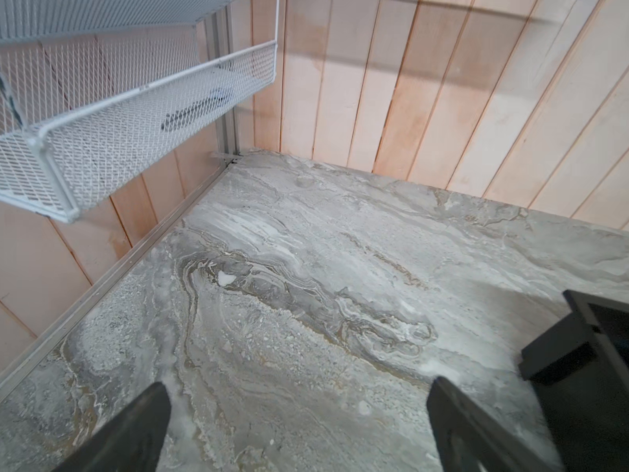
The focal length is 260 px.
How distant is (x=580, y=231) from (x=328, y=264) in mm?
412

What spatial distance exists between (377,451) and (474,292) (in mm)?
204

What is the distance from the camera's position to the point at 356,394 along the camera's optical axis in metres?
0.221

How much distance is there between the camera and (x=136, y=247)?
0.342 meters

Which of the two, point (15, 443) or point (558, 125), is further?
point (558, 125)

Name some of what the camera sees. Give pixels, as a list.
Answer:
- white wire rack (91, 123)

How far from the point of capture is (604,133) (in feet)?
1.324

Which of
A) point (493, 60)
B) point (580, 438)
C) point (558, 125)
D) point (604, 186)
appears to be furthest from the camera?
point (604, 186)

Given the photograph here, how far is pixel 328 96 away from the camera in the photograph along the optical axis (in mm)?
439

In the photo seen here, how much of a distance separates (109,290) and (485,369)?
37.3 centimetres

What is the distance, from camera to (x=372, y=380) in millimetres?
231

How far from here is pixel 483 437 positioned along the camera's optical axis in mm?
69

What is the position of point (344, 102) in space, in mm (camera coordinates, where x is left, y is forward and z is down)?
(-48, 440, -203)

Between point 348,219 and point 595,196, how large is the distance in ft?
1.323

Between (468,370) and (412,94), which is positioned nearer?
(468,370)

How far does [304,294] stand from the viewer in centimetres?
28.6

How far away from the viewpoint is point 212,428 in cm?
18.9

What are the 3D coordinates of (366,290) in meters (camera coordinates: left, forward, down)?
(-0.058, 0.299, 0.058)
